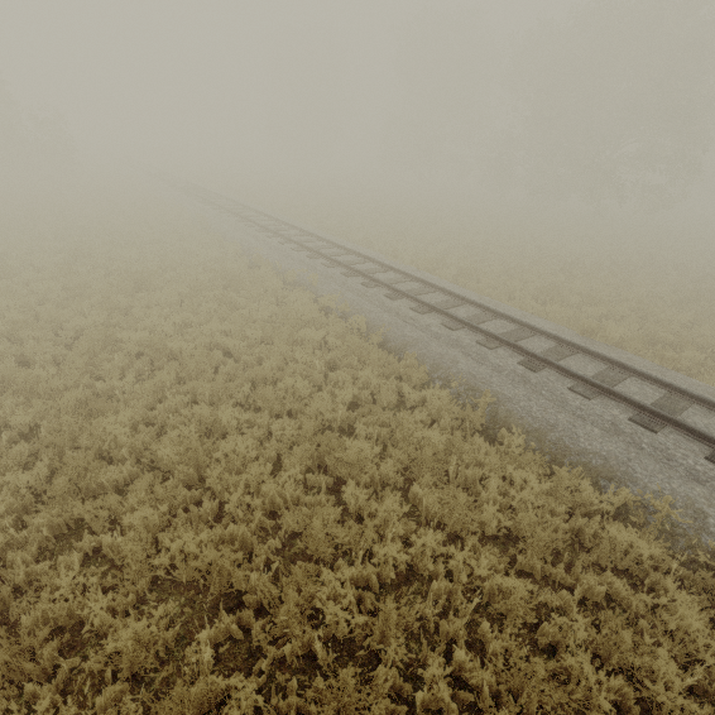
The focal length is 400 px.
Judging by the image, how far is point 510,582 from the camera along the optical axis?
510cm

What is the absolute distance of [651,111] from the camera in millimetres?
27883

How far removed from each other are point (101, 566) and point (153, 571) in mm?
737

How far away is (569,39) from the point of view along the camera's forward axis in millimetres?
32283

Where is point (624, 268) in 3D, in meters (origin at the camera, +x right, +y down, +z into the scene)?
(13.12, -4.42, 20.39)

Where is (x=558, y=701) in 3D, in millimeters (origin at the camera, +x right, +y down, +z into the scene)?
(2008, 3443, 4231)

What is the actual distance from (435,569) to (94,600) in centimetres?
406

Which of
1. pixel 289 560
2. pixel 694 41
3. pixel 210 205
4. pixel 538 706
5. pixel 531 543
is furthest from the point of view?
pixel 694 41

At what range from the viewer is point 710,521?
6.29m

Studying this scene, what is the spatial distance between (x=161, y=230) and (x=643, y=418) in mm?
20178

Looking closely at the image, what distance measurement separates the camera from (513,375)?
939 centimetres

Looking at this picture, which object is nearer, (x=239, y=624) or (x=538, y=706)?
(x=538, y=706)

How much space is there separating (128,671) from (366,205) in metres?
32.1

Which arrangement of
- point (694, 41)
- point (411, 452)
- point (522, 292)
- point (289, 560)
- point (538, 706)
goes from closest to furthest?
1. point (538, 706)
2. point (289, 560)
3. point (411, 452)
4. point (522, 292)
5. point (694, 41)

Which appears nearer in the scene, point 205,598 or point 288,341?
point 205,598

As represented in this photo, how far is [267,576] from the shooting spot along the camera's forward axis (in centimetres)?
489

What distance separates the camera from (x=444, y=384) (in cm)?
933

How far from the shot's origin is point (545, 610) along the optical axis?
5.17m

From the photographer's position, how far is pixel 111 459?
6.69m

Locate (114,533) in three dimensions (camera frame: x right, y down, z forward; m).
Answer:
(-3.15, 2.28, 5.16)
